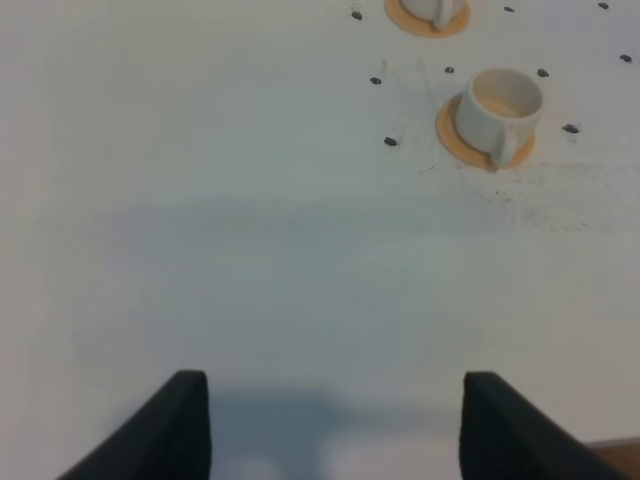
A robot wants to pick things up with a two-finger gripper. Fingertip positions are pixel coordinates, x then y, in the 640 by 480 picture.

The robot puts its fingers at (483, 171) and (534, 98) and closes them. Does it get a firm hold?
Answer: Yes

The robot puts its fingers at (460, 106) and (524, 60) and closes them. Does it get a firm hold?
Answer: No

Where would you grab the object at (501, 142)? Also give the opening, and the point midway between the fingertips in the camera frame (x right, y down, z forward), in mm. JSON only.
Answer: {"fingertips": [[445, 94], [544, 156]], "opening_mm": 86, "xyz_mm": [122, -87, 444]}

